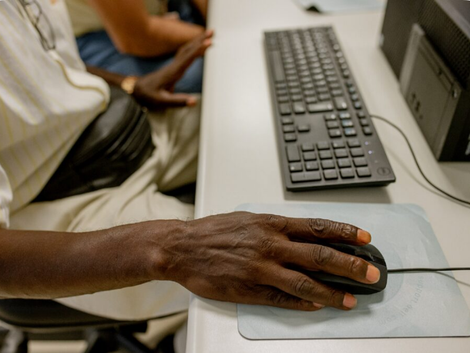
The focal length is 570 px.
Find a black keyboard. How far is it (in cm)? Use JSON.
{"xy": [321, 114], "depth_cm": 77.9}
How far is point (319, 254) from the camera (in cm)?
60.4
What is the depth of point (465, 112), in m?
0.694
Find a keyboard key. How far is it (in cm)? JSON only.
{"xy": [277, 66], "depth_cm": 88.2}
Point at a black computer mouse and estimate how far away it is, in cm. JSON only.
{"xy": [352, 283], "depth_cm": 60.2}
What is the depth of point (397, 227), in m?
0.668
